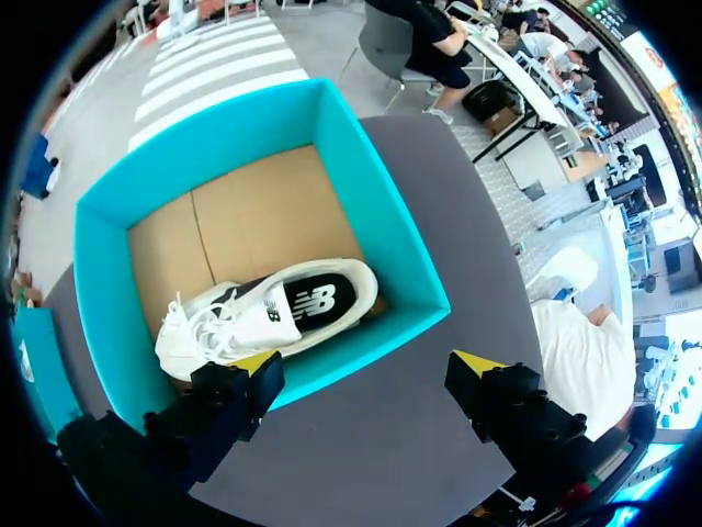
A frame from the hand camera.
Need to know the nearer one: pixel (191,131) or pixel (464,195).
Going with pixel (191,131).

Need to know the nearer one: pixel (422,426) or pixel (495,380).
Going with pixel (495,380).

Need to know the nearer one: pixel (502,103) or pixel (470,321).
Going with pixel (470,321).

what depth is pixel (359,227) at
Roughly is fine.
Estimated at 30 cm.

